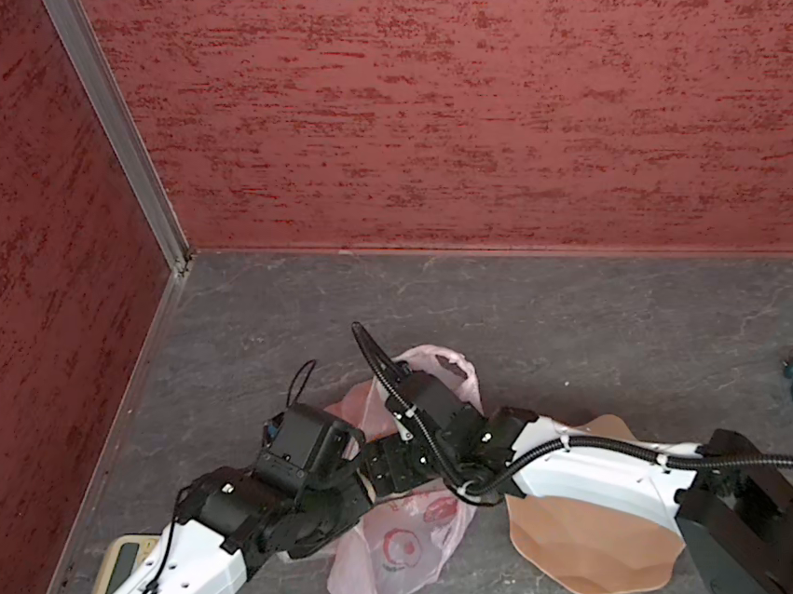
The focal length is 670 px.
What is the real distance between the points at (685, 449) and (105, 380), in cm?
88.5
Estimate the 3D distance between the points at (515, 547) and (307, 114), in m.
0.707
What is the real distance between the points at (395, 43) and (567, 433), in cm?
62.2
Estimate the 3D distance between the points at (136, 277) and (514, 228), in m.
0.659
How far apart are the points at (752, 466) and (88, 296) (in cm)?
92.2
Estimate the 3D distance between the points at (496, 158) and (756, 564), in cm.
77.1
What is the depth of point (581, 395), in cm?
105.1
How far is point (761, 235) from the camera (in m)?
1.248
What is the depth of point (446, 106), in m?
1.034
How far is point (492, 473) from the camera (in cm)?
65.5
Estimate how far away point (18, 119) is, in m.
0.834
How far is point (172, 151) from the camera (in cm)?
110.5
